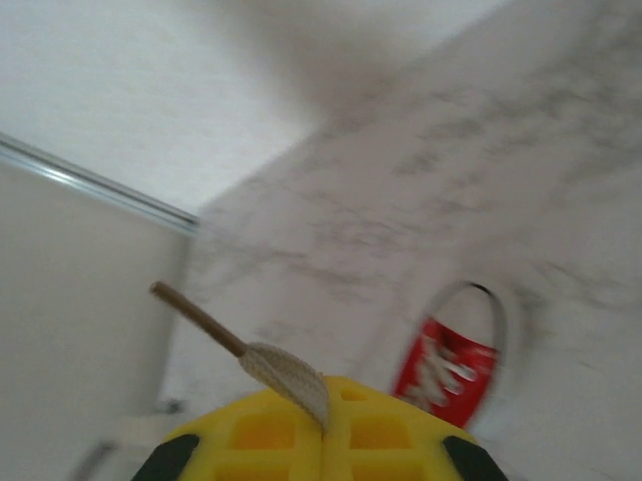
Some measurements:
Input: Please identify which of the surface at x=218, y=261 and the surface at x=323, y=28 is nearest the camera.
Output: I'd say the surface at x=323, y=28.
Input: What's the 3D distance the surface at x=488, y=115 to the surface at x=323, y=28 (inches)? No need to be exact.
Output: That's roughly 9 inches.
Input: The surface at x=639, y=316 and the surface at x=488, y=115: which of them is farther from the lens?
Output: The surface at x=488, y=115 lies farther out.
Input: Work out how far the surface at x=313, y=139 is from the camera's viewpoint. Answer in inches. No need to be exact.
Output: Maybe 26 inches.
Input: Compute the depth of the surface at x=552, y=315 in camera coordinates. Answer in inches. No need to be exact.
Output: 12 inches or so.
